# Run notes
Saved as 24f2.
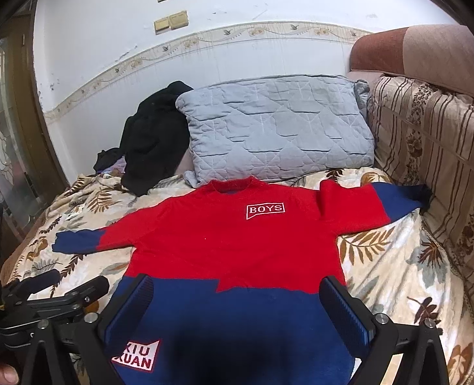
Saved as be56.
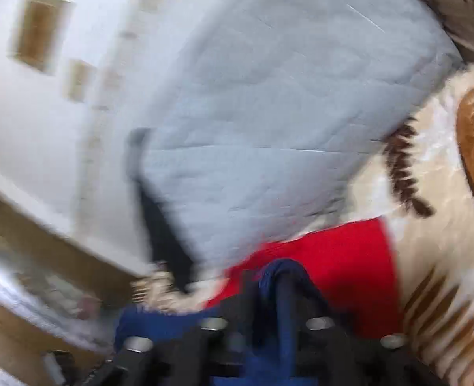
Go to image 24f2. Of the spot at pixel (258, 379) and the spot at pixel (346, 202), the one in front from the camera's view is the spot at pixel (258, 379).
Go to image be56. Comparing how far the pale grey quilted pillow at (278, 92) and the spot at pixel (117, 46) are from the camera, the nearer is the pale grey quilted pillow at (278, 92).
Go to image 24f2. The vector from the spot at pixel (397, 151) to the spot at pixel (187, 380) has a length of 670 mm.
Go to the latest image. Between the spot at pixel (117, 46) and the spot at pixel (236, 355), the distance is 827 mm.
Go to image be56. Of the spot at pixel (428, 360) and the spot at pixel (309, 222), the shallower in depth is the spot at pixel (428, 360).
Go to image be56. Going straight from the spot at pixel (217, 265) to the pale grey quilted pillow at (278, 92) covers 291 mm.
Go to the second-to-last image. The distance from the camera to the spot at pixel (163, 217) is 463 mm.
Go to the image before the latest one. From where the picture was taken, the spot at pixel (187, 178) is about 579 mm away.
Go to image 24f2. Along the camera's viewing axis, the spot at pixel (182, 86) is 735 mm out.
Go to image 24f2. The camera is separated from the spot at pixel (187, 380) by 153 mm.
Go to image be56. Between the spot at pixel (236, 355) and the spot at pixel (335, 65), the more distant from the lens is the spot at pixel (335, 65).
